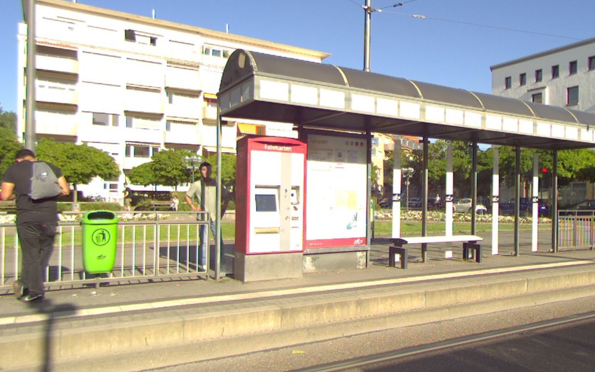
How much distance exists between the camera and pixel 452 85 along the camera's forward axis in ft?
24.5

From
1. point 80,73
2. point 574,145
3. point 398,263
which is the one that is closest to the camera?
point 398,263

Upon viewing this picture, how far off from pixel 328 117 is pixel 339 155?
608mm

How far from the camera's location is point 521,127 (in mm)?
7821

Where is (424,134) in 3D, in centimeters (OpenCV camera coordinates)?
(233, -92, 850)

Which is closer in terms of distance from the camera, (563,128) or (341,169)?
(341,169)

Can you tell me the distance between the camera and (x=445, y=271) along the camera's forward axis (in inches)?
270

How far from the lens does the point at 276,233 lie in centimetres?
660

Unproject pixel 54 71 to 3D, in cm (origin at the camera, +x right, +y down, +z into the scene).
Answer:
(-2252, -1016, 4506)

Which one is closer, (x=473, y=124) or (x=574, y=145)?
(x=473, y=124)

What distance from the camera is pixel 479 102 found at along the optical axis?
7492 mm

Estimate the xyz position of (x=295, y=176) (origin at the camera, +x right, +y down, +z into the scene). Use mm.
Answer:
(-20, -133, 6703)

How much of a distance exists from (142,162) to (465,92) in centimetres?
3722

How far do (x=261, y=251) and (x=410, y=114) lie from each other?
281 centimetres

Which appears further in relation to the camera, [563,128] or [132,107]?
[132,107]

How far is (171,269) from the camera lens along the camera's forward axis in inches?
289

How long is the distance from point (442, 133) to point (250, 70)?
4.63 metres

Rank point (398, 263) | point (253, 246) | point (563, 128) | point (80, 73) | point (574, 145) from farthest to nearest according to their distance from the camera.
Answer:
point (80, 73) > point (574, 145) > point (563, 128) > point (398, 263) > point (253, 246)

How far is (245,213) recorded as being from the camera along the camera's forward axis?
637 cm

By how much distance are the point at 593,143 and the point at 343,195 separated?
585 cm

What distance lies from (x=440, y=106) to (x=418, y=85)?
0.48 m

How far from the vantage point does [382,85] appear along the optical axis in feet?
21.4

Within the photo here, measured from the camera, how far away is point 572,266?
7.43 metres
